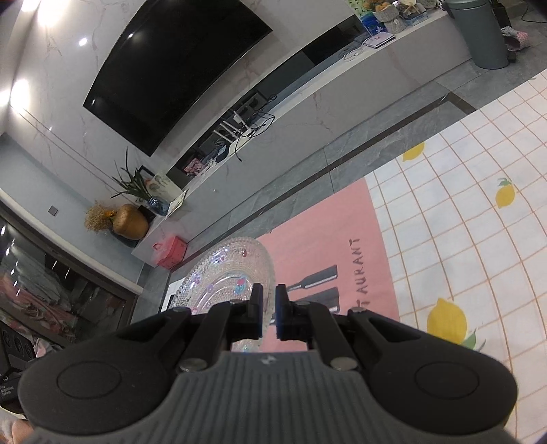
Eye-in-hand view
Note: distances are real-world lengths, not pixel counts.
The Euclidean distance from the spot at (316, 102) to the spot at (191, 139) measures 0.92 m.
The distance from the camera to the spot at (316, 102) is 1.20 m.
The image puts the spot at (191, 139) at a depth of 1.67 m.
Relative to the camera, the spot at (154, 223) sits at a depth of 2.11 m.
The spot at (98, 221) is at a depth of 1.99 m.
Subtracting the depth of the spot at (242, 305) from that of the spot at (88, 327) gives 2.03 m.
